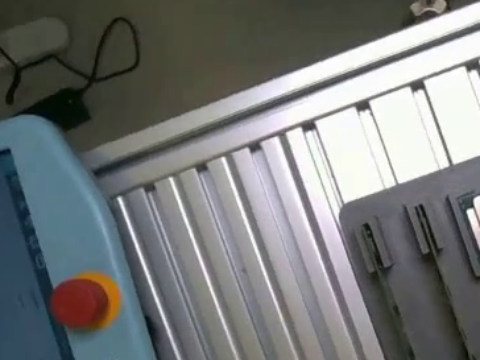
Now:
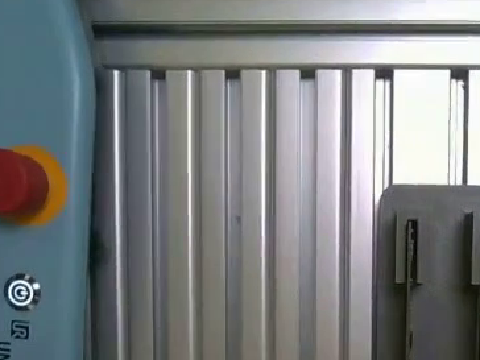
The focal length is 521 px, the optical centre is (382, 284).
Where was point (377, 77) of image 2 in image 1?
[305, 130]
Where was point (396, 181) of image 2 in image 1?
[346, 200]
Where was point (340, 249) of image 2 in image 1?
[324, 264]
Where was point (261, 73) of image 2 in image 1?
[221, 159]
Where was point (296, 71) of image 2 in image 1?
[245, 149]
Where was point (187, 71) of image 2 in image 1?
[169, 178]
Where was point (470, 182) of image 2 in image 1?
[399, 181]
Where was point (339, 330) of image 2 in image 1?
[345, 323]
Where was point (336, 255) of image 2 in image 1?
[323, 269]
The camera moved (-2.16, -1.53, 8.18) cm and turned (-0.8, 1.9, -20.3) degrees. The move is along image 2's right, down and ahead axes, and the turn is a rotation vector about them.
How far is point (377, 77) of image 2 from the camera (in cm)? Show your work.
Match in image 1: (305, 130)
Lens distortion: small
Without the rotation = (305, 130) rotated by (0.8, -1.9, 20.3) degrees = (347, 101)
Disparity in x = 347 - 377 = -30 px
Pixels from centre = 347 - 382 = -35 px
Depth = (focal length * move right - pixels from centre * move ahead) / disparity = (521 * (-2.16) - (-35) * 8.18) / (-30) = (-1125.36 - (-286.3)) / (-30) = -839.06 / (-30) = 28.0 cm
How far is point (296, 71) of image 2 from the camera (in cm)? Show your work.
Match in image 1: (245, 149)
Lens distortion: small
Without the rotation = (245, 149) rotated by (0.8, -1.9, 20.3) degrees = (284, 98)
Disparity in y = 98 - 71 = 27 px
Pixels from centre = 98 - 284 = -186 px
Depth = (focal length * move down - pixels from centre * move ahead) / disparity = (521 * (-1.53) - (-186) * 8.18) / 27 = (-797.13 - (-1521.48)) / 27 = 724.35 / 27 = 26.8 cm
